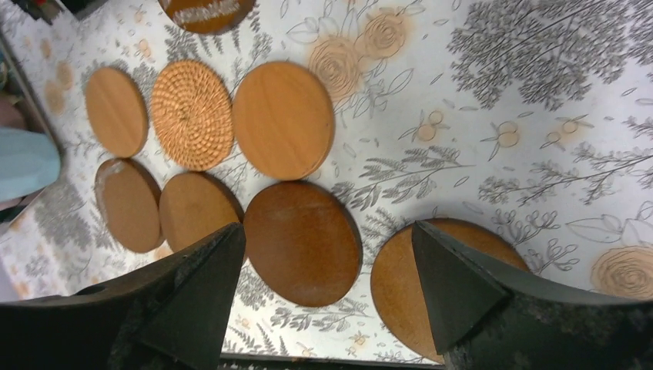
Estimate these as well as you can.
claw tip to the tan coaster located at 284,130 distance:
126 millimetres
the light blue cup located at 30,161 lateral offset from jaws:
Left: 330 millimetres
